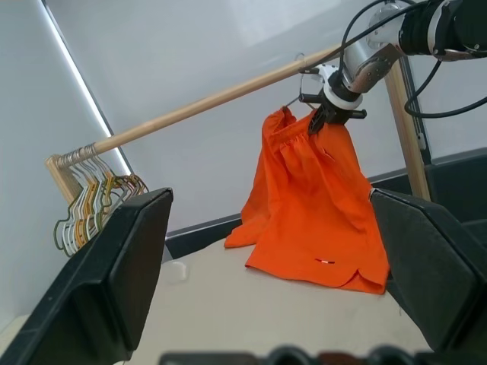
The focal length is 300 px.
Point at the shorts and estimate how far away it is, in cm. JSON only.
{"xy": [312, 206], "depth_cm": 60.8}
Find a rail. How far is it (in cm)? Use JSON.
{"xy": [221, 100], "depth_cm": 67.5}
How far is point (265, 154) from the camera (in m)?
0.65
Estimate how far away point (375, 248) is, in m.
0.45
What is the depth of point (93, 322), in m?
0.06
